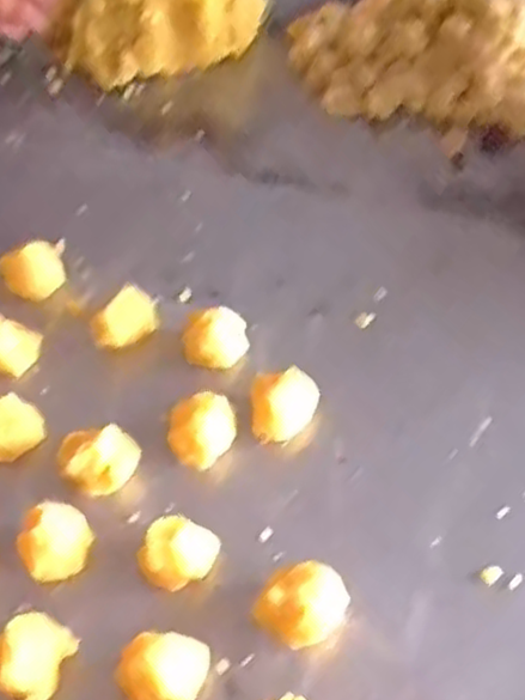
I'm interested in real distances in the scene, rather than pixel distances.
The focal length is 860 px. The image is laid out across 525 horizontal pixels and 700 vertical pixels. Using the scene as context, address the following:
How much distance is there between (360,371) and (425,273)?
8.3 centimetres

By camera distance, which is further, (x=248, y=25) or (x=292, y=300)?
(x=248, y=25)

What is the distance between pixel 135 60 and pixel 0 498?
1.154ft

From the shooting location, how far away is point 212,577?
15.31 inches

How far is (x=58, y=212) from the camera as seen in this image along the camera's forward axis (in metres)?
0.59

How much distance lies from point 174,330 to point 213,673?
0.649 ft

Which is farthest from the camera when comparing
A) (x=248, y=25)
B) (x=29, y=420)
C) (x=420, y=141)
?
(x=248, y=25)

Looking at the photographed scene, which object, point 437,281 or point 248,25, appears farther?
point 248,25

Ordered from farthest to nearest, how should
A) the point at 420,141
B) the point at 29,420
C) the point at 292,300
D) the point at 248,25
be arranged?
the point at 248,25 > the point at 420,141 > the point at 292,300 > the point at 29,420

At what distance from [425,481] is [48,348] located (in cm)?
22.2

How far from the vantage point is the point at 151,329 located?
484mm

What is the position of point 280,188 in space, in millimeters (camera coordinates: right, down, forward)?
(12, -106, 575)

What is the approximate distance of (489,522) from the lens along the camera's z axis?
399 mm

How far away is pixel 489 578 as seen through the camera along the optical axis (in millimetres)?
382

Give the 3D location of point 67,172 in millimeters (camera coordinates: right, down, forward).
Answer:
(-134, -121, 608)

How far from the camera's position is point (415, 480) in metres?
0.42

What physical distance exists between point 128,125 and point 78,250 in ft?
0.44

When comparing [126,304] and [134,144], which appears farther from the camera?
[134,144]

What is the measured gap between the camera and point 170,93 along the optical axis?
0.64m

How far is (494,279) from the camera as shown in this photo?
0.50 meters

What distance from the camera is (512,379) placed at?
1.481 ft

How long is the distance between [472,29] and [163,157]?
0.763ft

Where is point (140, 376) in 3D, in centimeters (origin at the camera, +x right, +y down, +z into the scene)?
(-6.8, 1.5, 48.0)
